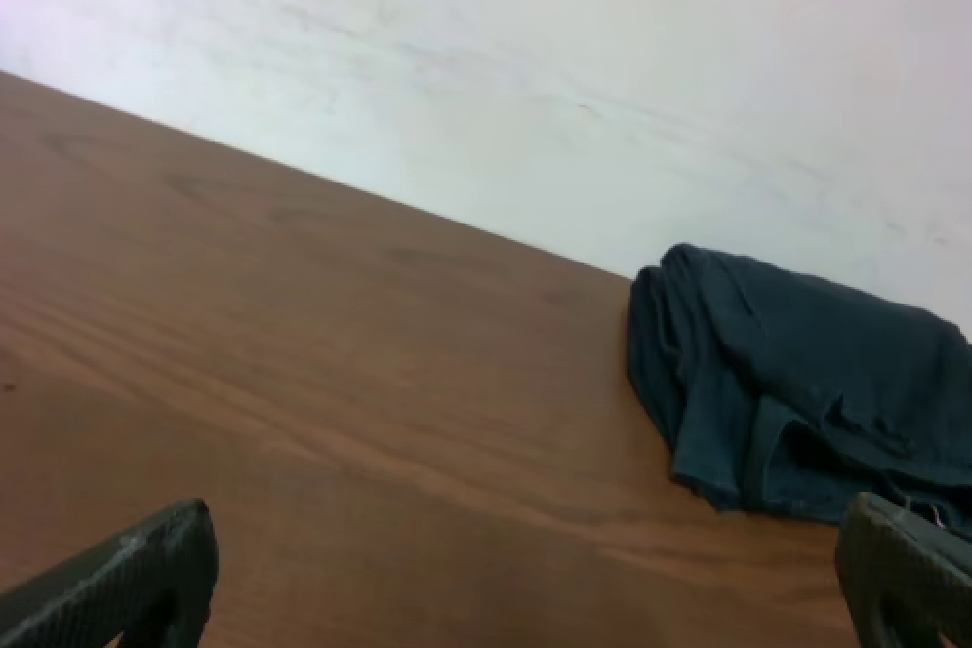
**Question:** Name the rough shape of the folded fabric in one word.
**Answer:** Rectangular

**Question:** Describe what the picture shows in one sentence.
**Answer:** A dark, bluish folded piece of fabric sits at the right side of a brown wood-grain surface against a white background, with the gripper's two dark fingertips visible at the bottom corners.

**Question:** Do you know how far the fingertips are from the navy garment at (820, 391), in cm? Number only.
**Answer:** 32.6

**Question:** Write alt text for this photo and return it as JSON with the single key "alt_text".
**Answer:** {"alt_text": "A dark folded cloth on a brown wooden surface beside a white wall, with two dark gripper fingers at the lower corners."}

